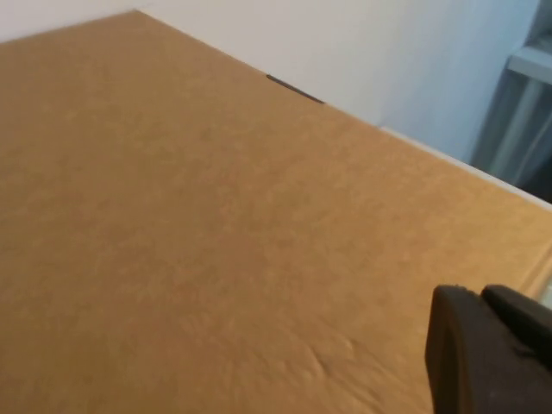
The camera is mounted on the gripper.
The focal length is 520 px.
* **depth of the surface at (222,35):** 56.8 cm
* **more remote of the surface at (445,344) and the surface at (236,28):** the surface at (236,28)
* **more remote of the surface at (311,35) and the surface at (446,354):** the surface at (311,35)
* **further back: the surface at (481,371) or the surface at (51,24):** the surface at (51,24)
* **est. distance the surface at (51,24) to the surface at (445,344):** 43.1 cm
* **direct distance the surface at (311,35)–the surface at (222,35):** 16.0 cm
